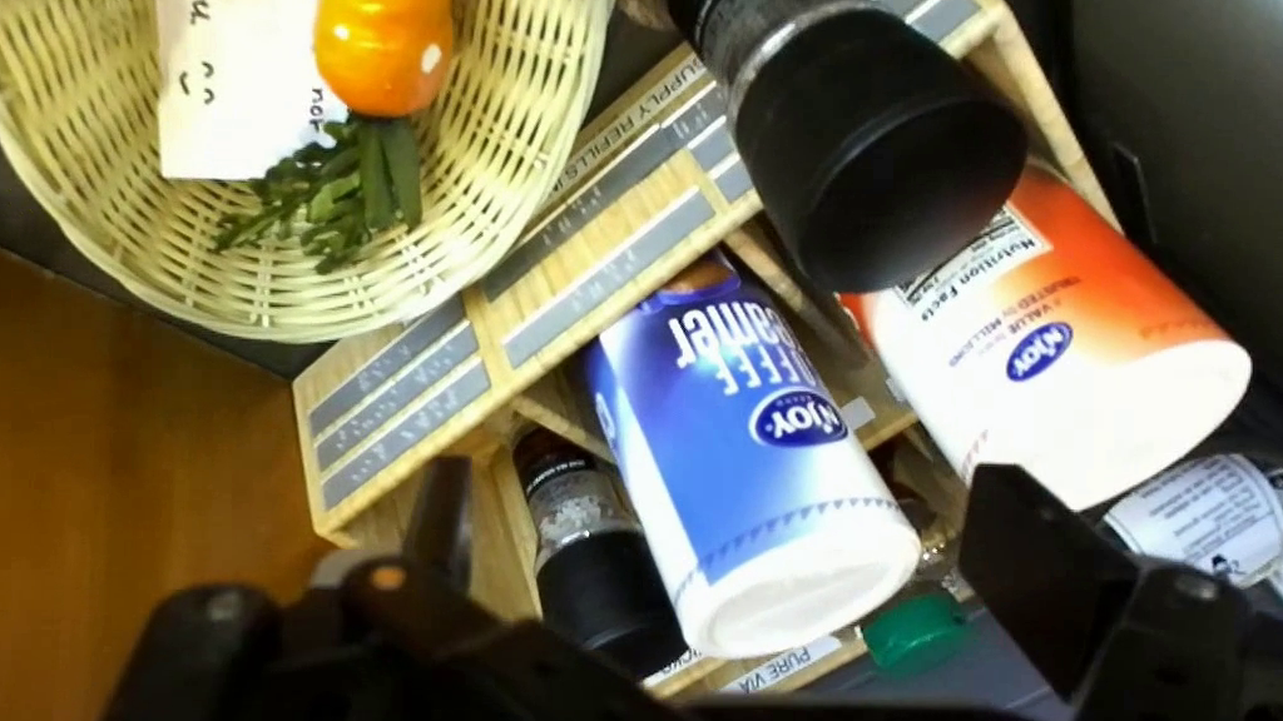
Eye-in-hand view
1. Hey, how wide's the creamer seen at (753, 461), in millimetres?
73 millimetres
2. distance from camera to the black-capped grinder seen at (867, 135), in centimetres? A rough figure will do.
21 centimetres
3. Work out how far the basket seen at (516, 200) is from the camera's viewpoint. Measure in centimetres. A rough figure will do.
31 centimetres
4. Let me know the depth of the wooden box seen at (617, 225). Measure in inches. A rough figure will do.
13 inches
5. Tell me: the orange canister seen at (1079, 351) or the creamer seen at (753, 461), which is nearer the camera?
the orange canister
